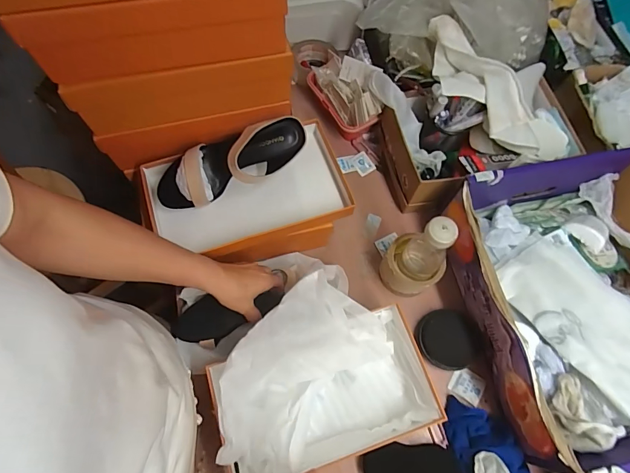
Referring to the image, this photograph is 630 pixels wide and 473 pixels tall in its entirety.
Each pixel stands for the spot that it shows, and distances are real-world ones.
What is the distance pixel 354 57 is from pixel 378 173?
22.4 cm

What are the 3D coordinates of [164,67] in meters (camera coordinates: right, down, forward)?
(-0.184, -0.206, 0.467)

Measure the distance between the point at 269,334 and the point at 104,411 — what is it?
23.1cm

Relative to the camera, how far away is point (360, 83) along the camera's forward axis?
0.737m

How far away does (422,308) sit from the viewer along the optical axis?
65.2 cm

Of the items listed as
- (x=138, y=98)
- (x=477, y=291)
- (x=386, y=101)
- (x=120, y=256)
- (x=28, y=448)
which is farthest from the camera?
(x=386, y=101)

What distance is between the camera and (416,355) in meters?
0.553

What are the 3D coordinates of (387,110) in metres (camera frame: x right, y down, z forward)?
(0.132, -0.229, 0.699)

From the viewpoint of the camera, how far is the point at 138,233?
44.6 centimetres

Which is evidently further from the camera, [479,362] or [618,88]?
[618,88]

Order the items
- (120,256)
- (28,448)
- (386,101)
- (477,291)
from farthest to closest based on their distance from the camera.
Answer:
(386,101), (477,291), (120,256), (28,448)

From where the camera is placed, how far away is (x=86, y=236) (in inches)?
15.86

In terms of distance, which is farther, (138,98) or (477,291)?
(477,291)

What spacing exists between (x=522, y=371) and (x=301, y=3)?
73.3cm

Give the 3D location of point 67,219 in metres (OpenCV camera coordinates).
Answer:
(-0.250, -0.017, 0.386)

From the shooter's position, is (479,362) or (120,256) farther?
(479,362)

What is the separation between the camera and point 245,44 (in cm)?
46.6

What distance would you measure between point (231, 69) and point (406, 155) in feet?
1.064

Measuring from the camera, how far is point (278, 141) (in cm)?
58.2

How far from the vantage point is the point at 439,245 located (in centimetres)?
50.3

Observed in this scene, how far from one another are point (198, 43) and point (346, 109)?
0.337m

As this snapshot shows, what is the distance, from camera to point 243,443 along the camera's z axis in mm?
474

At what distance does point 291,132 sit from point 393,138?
0.202m
